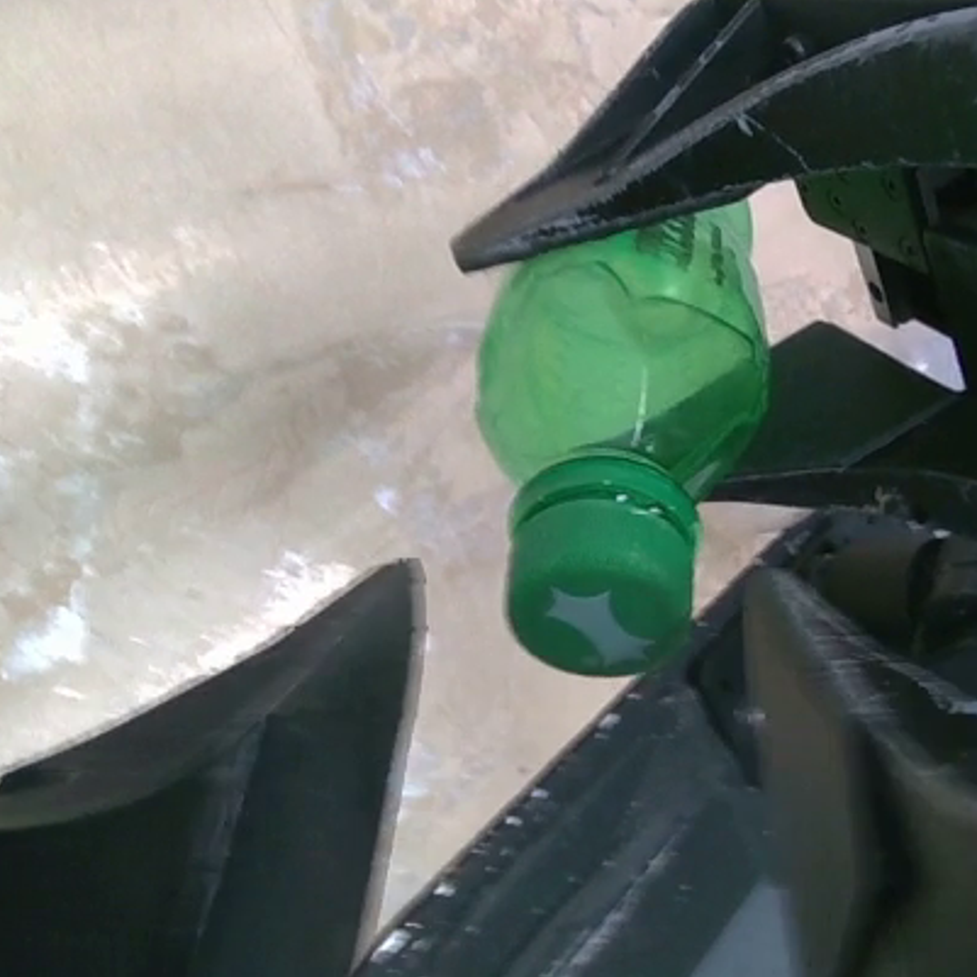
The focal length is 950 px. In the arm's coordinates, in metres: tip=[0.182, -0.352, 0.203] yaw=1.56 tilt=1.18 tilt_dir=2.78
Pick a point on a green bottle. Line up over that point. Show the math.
Green bottle: at (624, 347)
Going straight down, the gripper lands at: (579, 586)
Error right in the picture ~ 0.015 m
Error up in the picture ~ 0.043 m
Picture right, in the arm's axes = (cos(yaw), sin(yaw)) = (cos(1.56), sin(1.56)) = (0.011, 1.000)
Picture up, in the arm's axes = (-sin(yaw), cos(yaw)) = (-1.000, 0.011)
Move = error right * picture right + error up * picture up = 0.015 * (0.011, 1.000) + 0.043 * (-1.000, 0.011) = (-0.043, 0.015) m
New position = tip + move = (0.182, -0.352) + (-0.043, 0.015) = (0.139, -0.337) m
Distance to move = sqrt((-0.043)**2 + 0.015**2) = 0.046 m
Lined up already (within 0.02 m)? 0.046 >= 0.02, so no
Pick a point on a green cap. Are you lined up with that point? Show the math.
Green cap: at (603, 525)
Going straight down, the gripper lands at: (579, 586)
Error right in the picture ~ -0.001 m
Error up in the picture ~ 0.009 m
Picture right, in the arm's axes = (cos(yaw), sin(yaw)) = (cos(1.56), sin(1.56)) = (0.011, 1.000)
Picture up, in the arm's axes = (-sin(yaw), cos(yaw)) = (-1.000, 0.011)
Move = error right * picture right + error up * picture up = -0.001 * (0.011, 1.000) + 0.009 * (-1.000, 0.011) = (-0.009, -0.001) m
New position = tip + move = (0.182, -0.352) + (-0.009, -0.001) = (0.173, -0.353) m
Distance to move = sqrt((-0.009)**2 + (-0.001)**2) = 0.009 m
Lined up (within 0.02 m)? 0.009 < 0.02, so yes
